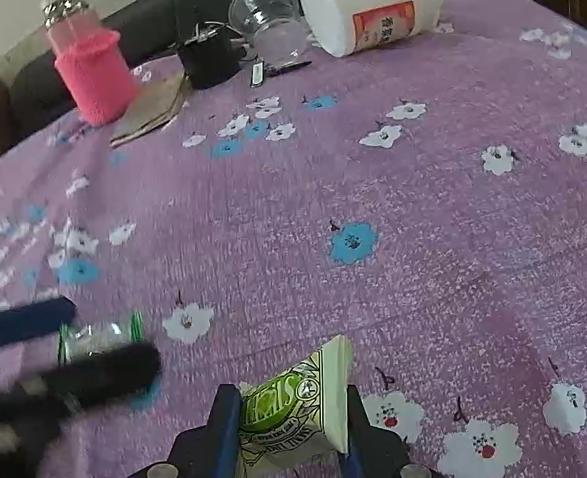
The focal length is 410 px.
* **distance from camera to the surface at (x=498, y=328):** 5 in
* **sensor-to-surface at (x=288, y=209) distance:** 9 in
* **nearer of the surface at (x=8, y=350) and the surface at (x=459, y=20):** the surface at (x=8, y=350)
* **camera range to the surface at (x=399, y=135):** 9 in
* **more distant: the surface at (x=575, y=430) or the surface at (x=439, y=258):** the surface at (x=439, y=258)
